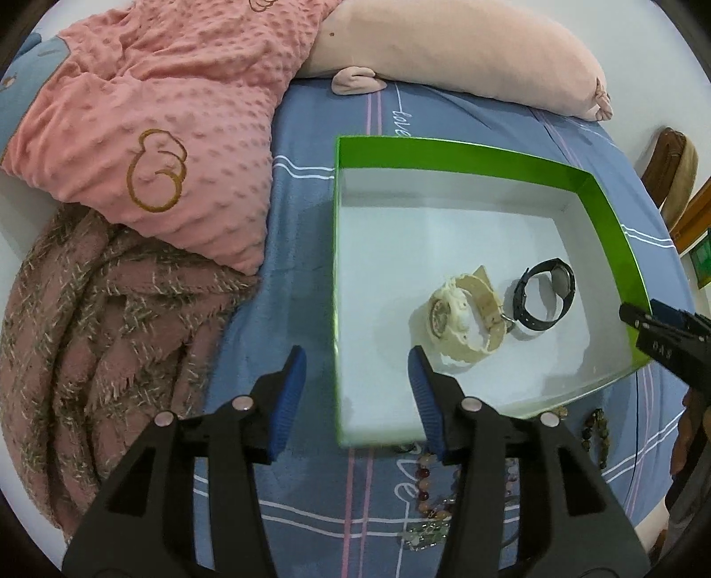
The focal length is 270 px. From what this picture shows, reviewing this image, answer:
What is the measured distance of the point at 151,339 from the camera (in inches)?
5.55

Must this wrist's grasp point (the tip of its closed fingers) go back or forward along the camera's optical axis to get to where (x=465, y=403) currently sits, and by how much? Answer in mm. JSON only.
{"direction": "back", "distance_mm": 56}

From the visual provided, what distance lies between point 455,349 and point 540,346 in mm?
99

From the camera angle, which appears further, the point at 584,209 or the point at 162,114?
the point at 584,209

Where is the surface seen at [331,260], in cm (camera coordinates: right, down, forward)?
(-2.0, -1.9, 22.3)

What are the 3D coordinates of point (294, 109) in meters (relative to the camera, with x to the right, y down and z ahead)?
(-0.084, -0.239, 0.316)

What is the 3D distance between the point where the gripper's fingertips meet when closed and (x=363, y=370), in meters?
0.064

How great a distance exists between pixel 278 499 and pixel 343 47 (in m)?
0.536

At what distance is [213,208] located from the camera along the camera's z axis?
6.40 inches

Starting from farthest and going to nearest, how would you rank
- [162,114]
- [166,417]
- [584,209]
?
[584,209], [162,114], [166,417]

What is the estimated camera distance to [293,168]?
0.265 metres

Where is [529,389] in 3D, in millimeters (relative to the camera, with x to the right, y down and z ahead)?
(144, 88, 179)

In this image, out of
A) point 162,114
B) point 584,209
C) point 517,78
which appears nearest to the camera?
point 162,114

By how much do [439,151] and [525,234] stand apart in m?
0.127

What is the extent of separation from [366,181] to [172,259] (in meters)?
0.175

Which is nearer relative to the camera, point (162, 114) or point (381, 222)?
point (162, 114)

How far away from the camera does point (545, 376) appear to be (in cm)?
18.3

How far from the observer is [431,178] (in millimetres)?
230

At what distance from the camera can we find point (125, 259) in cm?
14.1

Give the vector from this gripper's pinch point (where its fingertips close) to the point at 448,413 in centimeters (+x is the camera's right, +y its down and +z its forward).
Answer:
(2.9, 0.6, -5.6)

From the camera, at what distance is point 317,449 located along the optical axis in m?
0.164

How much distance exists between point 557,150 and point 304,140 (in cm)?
39.5

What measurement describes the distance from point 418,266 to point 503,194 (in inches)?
4.89

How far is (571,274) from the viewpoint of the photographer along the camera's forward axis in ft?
0.611

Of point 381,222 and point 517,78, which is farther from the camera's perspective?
point 517,78

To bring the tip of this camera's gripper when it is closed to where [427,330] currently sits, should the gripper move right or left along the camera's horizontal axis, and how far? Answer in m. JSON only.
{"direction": "right", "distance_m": 0.054}

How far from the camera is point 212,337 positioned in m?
0.179
